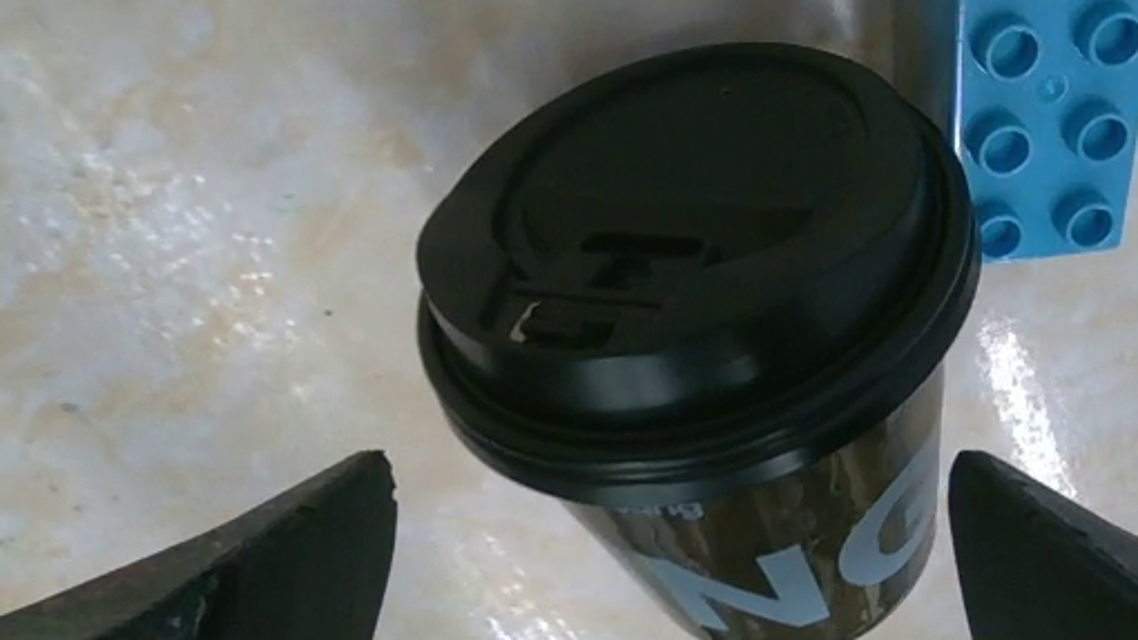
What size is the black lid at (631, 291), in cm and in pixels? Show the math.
Physical size ≈ 8.4 cm
Edge pixels: (423, 353), (965, 193)
Size in pixels = sqrt((965 - 423)^2 + (353 - 193)^2) = 565 px
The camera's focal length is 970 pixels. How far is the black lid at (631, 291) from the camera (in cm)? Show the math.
Depth = focal length * physical size / size in pixels = 970 * 8.4 / 565 = 14.4 cm
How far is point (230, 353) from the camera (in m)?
0.214
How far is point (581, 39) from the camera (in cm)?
18.1
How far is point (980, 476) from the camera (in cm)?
13.4
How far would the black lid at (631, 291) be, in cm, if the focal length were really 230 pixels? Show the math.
Depth = focal length * physical size / size in pixels = 230 * 8.4 / 565 = 3.4 cm
